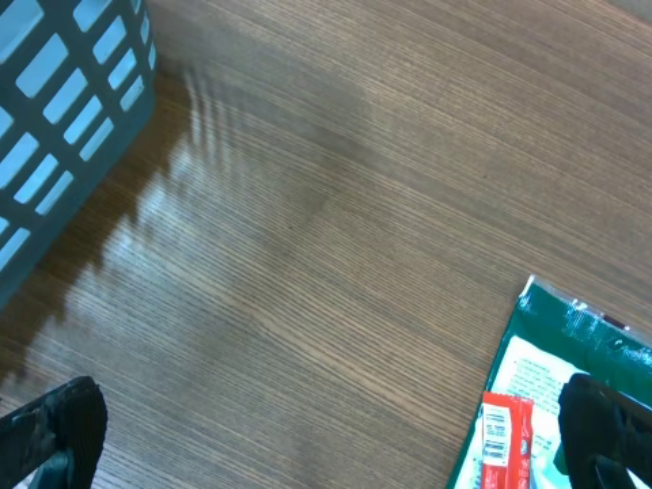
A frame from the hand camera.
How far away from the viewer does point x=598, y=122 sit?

34.1 centimeters

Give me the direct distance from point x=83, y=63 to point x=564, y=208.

31.5 centimeters

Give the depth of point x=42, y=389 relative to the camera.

26.0 centimeters

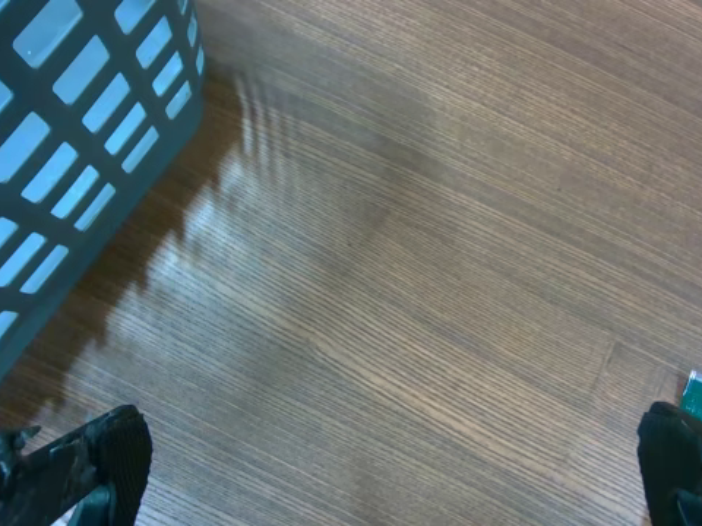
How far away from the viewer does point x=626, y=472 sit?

26.1 centimeters

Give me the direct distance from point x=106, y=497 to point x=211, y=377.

19.6 centimeters

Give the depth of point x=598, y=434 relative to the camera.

26.7 centimeters

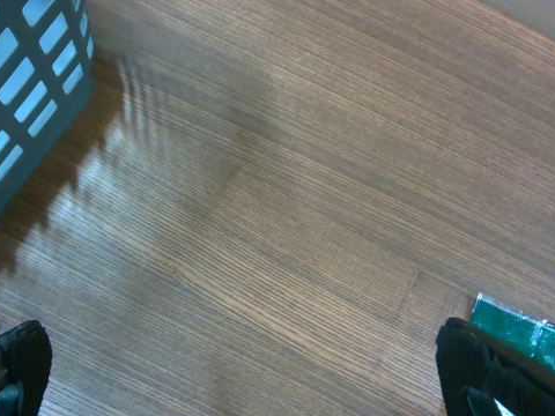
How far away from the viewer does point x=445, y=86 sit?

35.8 centimeters

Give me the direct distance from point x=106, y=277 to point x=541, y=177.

37.5 centimeters

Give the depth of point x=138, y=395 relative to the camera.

24.5 centimeters

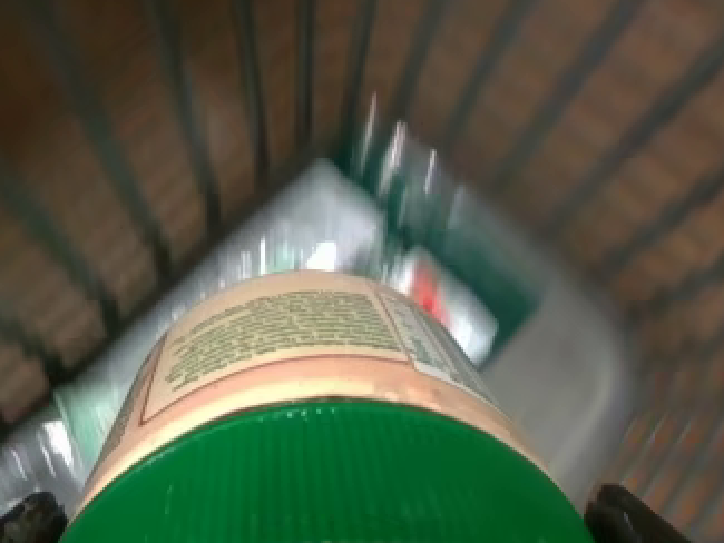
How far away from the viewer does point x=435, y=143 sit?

37.9 centimeters

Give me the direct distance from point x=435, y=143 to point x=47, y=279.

20.3 centimeters

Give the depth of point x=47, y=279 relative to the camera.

27.2 centimeters

